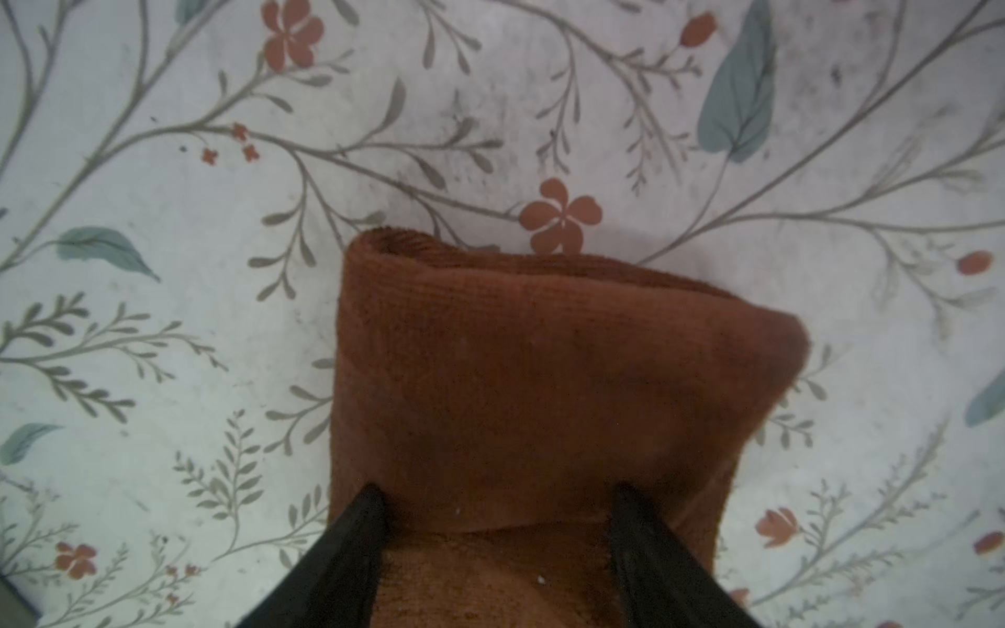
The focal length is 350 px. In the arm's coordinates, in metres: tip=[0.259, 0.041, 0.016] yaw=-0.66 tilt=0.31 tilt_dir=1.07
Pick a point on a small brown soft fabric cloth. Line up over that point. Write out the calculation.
Small brown soft fabric cloth: pixel (546, 378)
Going straight down, the gripper lands at: (500, 507)
Error right in the image ~ 0.012 m
Error up in the image ~ 0.036 m
Image right, in the arm's axes = (cos(yaw), sin(yaw)) = (cos(-0.66), sin(-0.66)) = (0.790, -0.613)
Image up, in the arm's axes = (-sin(yaw), cos(yaw)) = (0.613, 0.790)
Move = error right * image right + error up * image up = 0.012 * (0.790, -0.613) + 0.036 * (0.613, 0.790) = (0.032, 0.021) m
Target = tip + move = (0.259, 0.041) + (0.032, 0.021) = (0.291, 0.062) m
Distance to move = sqrt(0.032**2 + 0.021**2) = 0.038 m
Lined up before the move (within 0.02 m)? 0.038 >= 0.02, so no
